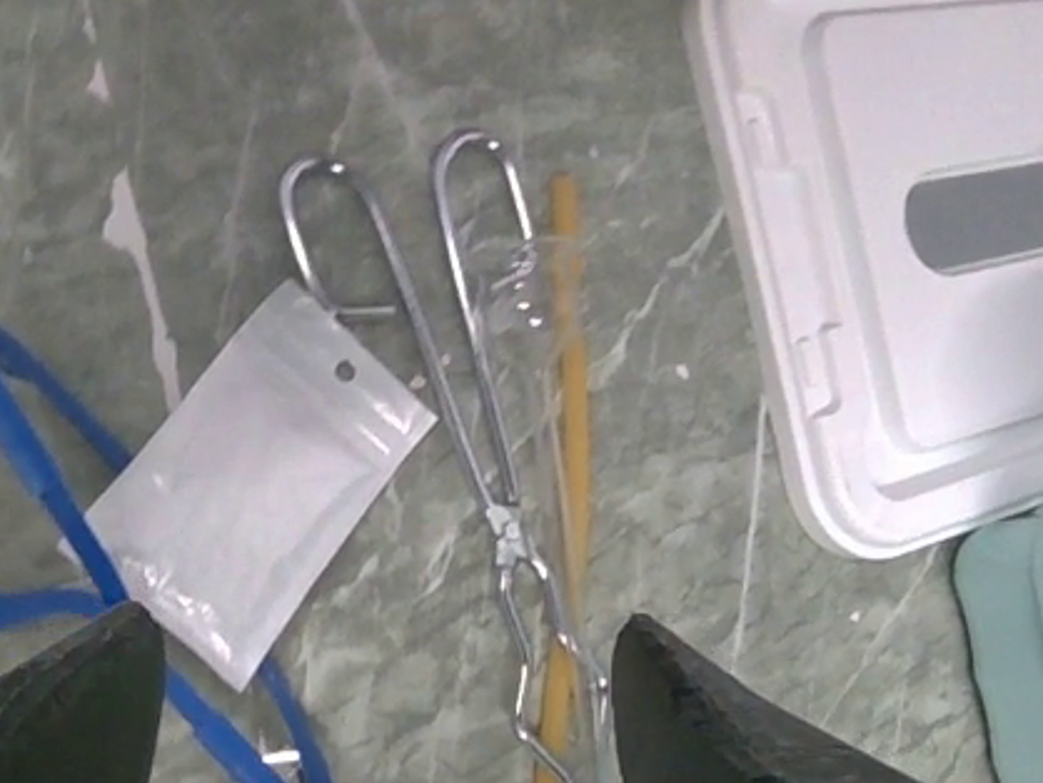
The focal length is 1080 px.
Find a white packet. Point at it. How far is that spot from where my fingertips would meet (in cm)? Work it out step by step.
Where the fingertips would meet: at (384, 627), depth ≈ 14.9 cm
White packet: at (230, 512), depth ≈ 28.3 cm
Forward = object depth - fingertip depth = 28.3 - 14.9 = 13.4 cm
Right of the fingertips ≈ -4.6 cm
Down from the fingertips ≈ -1.4 cm
Distance = √(forward² + right² + down²) = √(13.4² + (-4.6)² + (-1.4)²) = 14.2 cm
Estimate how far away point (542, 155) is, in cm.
33.4
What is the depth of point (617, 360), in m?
0.34
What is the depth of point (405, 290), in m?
0.31
